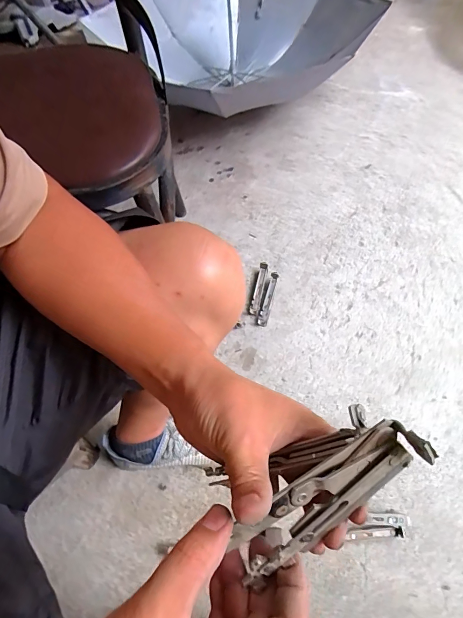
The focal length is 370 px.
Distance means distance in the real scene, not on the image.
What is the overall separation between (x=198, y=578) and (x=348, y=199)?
1.086 metres

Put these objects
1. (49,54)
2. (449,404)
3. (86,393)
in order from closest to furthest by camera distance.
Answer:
(86,393)
(49,54)
(449,404)

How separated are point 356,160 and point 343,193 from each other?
0.139 m

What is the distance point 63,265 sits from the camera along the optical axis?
32.2 centimetres

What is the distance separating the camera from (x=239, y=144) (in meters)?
1.217

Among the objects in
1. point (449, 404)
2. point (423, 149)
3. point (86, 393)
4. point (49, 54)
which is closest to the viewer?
point (86, 393)

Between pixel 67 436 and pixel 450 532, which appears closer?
pixel 67 436

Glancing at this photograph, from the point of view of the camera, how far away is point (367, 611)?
1.972 feet

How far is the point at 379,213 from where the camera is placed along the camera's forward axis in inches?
42.35

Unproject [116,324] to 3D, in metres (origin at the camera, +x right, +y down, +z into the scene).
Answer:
(-0.097, 0.015, 0.311)

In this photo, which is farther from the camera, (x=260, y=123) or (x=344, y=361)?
(x=260, y=123)

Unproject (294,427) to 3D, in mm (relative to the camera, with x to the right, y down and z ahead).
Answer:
(47, 88, 261)

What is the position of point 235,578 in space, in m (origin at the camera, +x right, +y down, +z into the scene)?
(0.003, 0.186, 0.232)

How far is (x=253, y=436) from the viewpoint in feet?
0.793

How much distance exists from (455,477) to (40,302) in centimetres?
82.1

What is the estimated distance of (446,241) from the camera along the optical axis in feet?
3.345

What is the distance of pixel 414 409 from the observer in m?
0.779

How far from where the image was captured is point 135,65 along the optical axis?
2.238 feet

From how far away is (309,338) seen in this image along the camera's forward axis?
2.891 ft

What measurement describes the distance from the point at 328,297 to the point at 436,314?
0.266m

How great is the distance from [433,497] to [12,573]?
2.405 ft

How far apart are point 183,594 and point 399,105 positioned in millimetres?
1502

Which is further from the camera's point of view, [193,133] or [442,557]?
[193,133]
